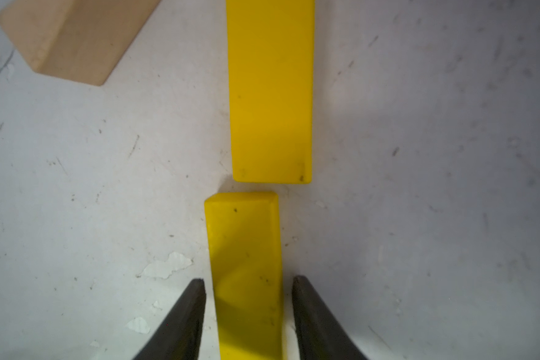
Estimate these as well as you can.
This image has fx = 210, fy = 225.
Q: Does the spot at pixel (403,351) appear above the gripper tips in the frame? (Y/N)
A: N.
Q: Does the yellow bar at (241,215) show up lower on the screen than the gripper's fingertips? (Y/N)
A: N.
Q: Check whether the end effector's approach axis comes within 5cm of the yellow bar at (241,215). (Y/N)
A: Y.
